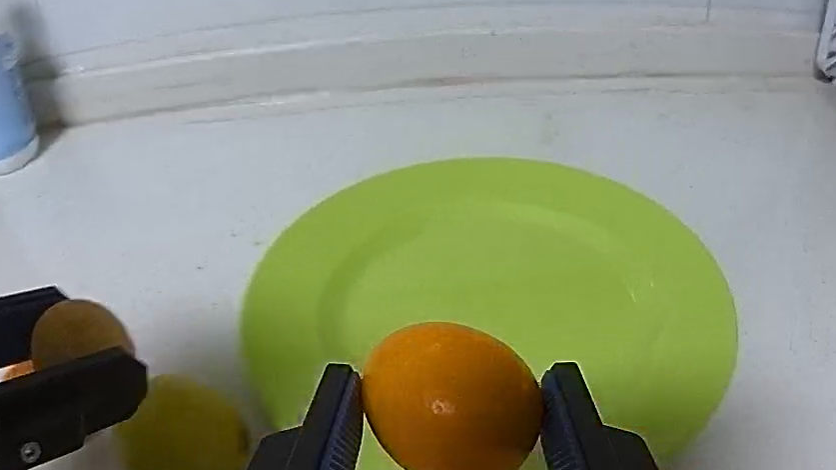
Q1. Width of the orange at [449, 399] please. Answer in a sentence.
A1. The estimated width of the orange at [449, 399] is 3.6 centimeters.

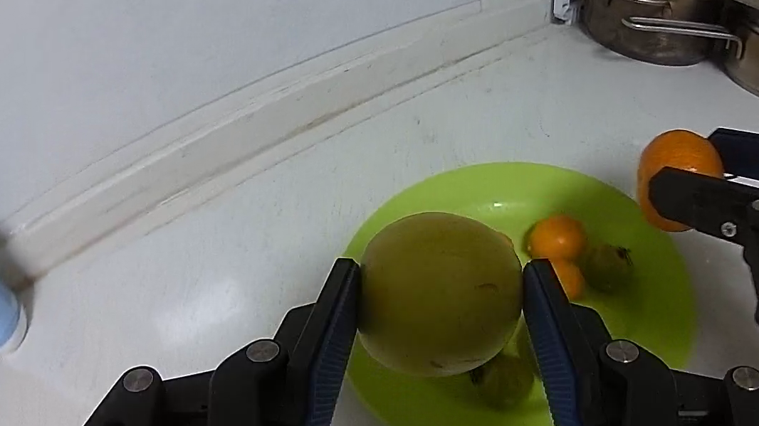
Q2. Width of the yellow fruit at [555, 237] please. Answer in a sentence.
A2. The estimated width of the yellow fruit at [555, 237] is 3.6 centimeters.

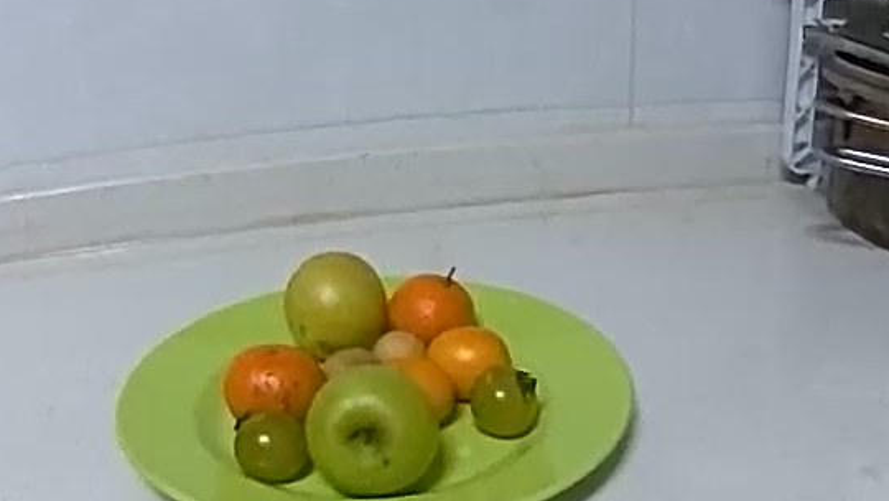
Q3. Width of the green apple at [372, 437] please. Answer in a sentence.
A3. The estimated width of the green apple at [372, 437] is 4.6 centimeters.

